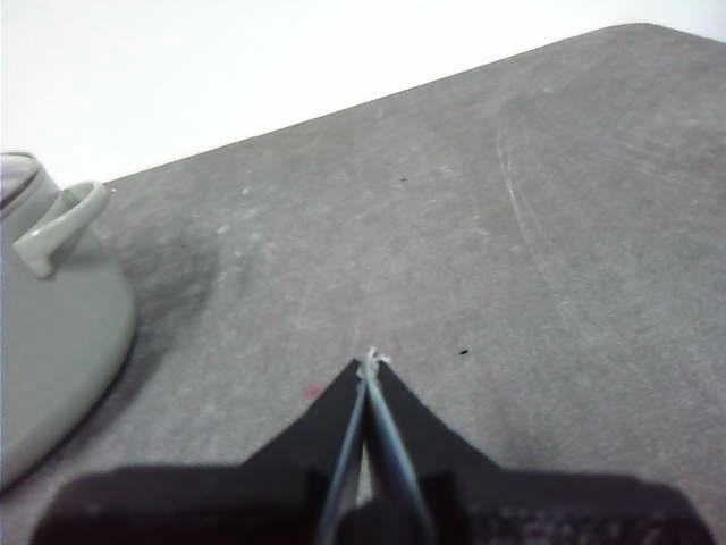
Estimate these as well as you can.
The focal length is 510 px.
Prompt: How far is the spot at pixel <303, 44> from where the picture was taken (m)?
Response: 0.658 metres

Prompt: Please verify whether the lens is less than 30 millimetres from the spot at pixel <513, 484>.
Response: No

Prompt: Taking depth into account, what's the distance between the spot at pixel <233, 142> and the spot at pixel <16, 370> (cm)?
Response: 51.7 centimetres

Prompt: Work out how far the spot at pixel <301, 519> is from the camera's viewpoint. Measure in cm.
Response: 5.4 centimetres

